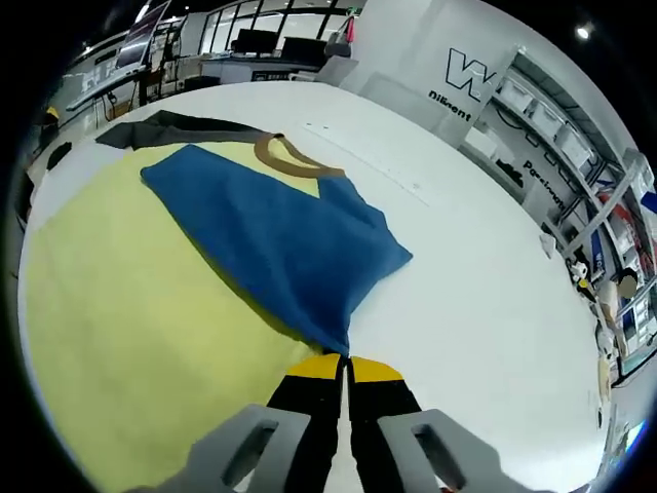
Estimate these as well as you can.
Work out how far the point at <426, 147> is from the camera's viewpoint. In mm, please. 513 millimetres.
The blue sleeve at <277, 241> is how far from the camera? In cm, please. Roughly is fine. 16 centimetres.
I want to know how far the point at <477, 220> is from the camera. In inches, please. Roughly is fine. 13 inches.
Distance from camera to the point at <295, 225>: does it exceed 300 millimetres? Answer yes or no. No.
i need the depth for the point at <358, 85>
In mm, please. 1661 millimetres.
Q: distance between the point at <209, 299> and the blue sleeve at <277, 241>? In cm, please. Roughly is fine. 7 centimetres.
